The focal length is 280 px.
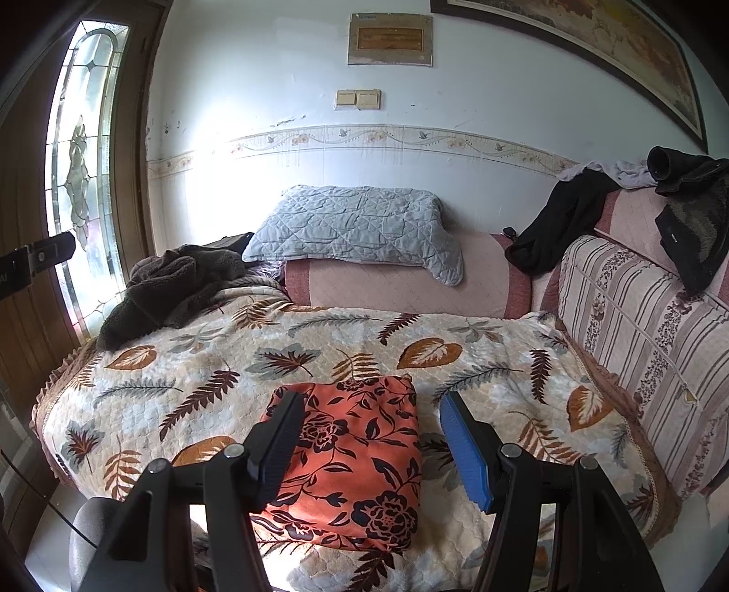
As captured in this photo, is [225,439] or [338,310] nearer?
[225,439]

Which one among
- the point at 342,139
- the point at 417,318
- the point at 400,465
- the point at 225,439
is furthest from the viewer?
the point at 342,139

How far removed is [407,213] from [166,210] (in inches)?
47.59

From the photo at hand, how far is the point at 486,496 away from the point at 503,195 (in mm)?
1129

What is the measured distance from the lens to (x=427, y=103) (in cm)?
79.7

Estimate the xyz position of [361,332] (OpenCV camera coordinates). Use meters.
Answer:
(-0.022, 0.028, 0.703)

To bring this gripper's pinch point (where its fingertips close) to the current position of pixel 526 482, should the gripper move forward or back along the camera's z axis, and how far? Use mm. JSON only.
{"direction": "back", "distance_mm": 68}

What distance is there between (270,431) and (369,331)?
62.4 cm

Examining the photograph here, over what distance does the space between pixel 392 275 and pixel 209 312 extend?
55.9 cm

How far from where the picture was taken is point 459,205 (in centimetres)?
97.0

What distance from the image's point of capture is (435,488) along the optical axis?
0.334 meters

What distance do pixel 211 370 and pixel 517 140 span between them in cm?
125.2

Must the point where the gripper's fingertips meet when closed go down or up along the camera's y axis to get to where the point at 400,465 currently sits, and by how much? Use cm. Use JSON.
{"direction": "down", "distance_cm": 14.2}

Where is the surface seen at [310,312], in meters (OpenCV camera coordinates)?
(-0.170, -0.026, 0.795)

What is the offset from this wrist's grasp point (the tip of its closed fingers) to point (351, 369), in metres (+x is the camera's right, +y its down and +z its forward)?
(-0.038, 0.063, 0.448)

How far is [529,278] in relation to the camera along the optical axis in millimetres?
817

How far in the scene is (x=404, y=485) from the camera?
29.0 cm

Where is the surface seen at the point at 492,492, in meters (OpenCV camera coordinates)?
(0.035, 0.049, 0.064)

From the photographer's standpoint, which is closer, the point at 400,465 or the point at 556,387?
the point at 400,465

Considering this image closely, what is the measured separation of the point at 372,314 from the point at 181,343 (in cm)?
53.4

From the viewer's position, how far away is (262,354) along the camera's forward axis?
23.66 inches

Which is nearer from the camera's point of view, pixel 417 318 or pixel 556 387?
pixel 556 387

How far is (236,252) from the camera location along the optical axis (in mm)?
899

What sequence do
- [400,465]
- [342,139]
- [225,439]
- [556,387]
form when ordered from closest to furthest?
1. [400,465]
2. [225,439]
3. [556,387]
4. [342,139]

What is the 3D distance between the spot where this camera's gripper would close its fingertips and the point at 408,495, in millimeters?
230

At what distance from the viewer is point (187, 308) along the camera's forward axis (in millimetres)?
683

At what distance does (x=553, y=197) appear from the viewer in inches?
29.95
